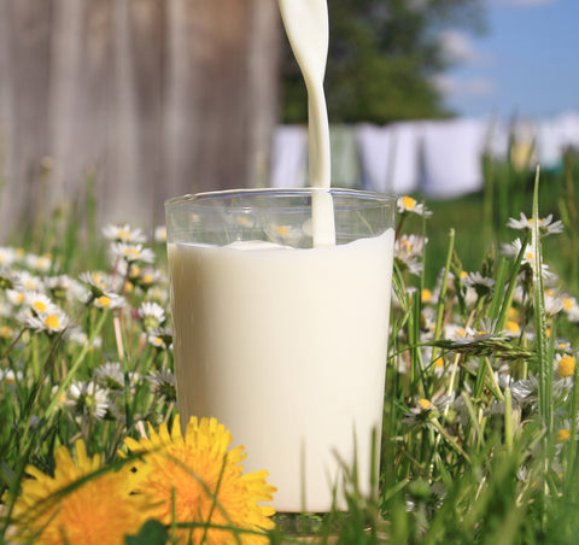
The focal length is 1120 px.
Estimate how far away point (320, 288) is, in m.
0.352
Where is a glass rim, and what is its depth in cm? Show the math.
Position in the image: (285, 192)
Edge pixels: (167, 199), (393, 194)
Span in the image = √((393 − 167)² + (199 − 194)²) = 226 px
Actual span ≈ 7.6 cm
Distance = focal length × actual span / span in the image = 1120 × 7.6 / 226 = 37.7 cm
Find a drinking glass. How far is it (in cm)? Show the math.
Position in the image: (286, 330)
Edge pixels: (257, 191), (322, 511)
Span in the image = √((322 − 257)² + (511 − 191)²) = 327 px
Actual span ≈ 10.6 cm
Distance = focal length × actual span / span in the image = 1120 × 10.6 / 327 = 36.3 cm
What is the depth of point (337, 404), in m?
0.361
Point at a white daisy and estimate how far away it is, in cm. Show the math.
Position in the image: (542, 223)
Edge pixels: (507, 222), (562, 227)
Span in the image = √((562 − 507)² + (227 − 222)²) = 55 px
Actual span ≈ 2.1 cm
Distance = focal length × actual span / span in the image = 1120 × 2.1 / 55 = 42.8 cm
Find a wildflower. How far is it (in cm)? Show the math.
Position in the image: (526, 257)
Edge pixels: (503, 244), (554, 276)
Span in the image = √((554 − 503)² + (276 − 244)²) = 60 px
Actual span ≈ 2.2 cm
Distance = focal length × actual span / span in the image = 1120 × 2.2 / 60 = 41.1 cm
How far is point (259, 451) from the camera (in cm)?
36.3
